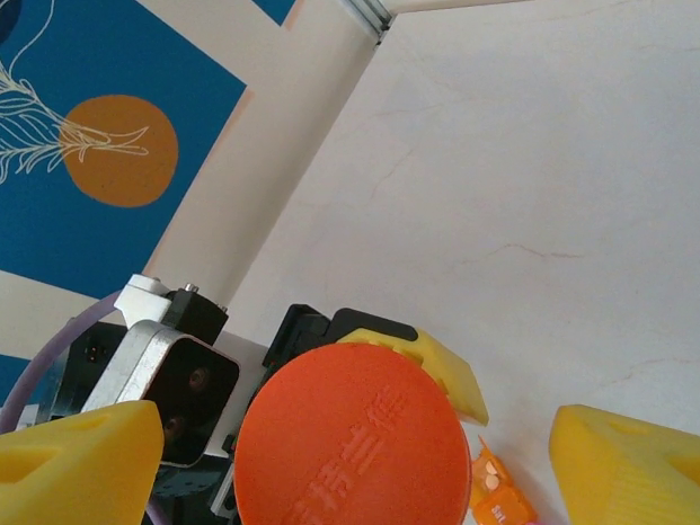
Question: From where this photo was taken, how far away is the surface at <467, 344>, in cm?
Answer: Looks like 42.8 cm.

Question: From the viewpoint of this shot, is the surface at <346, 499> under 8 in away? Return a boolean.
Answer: true

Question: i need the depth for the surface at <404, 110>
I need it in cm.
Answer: Looks like 62.7 cm.

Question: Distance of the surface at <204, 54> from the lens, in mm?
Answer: Roughly 659 mm from the viewpoint.

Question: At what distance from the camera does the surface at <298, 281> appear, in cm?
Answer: Estimated at 64.4 cm.

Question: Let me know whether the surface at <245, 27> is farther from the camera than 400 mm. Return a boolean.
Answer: true

